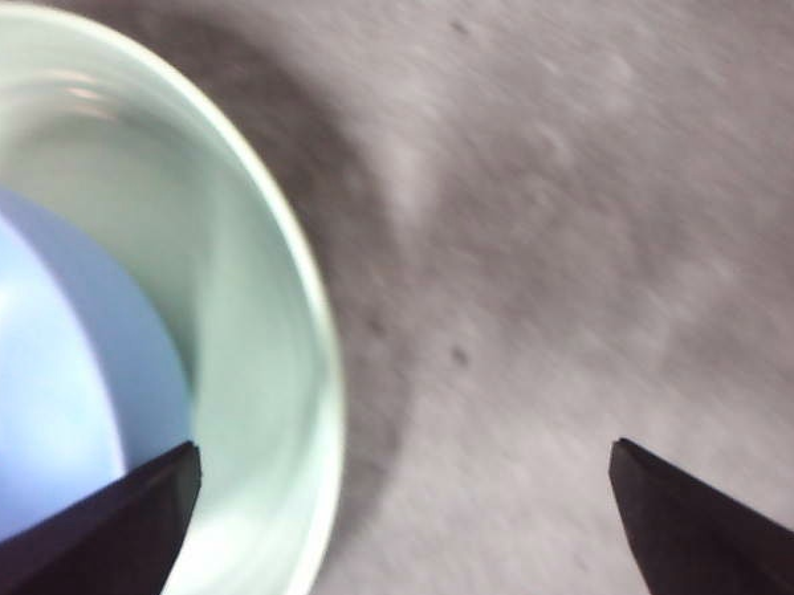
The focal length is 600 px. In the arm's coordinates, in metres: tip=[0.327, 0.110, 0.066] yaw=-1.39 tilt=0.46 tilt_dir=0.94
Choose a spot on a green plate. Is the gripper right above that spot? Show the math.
Green plate: pixel (89, 126)
Spot straight below the gripper: (453, 421)
Error right in the image ~ -0.109 m
Error up in the image ~ 0.082 m
Image right, in the arm's axes = (cos(yaw), sin(yaw)) = (cos(-1.39), sin(-1.39)) = (0.180, -0.984)
Image up, in the arm's axes = (-sin(yaw), cos(yaw)) = (0.984, 0.180)
Move = error right * image right + error up * image up = -0.109 * (0.180, -0.984) + 0.082 * (0.984, 0.180) = (0.061, 0.122) m
New position = tip + move = (0.327, 0.110) + (0.061, 0.122) = (0.388, 0.232) m
Length of the move = sqrt(0.061**2 + 0.122**2) = 0.136 m
Lined up (within 0.02 m)? 0.136 >= 0.02, so no
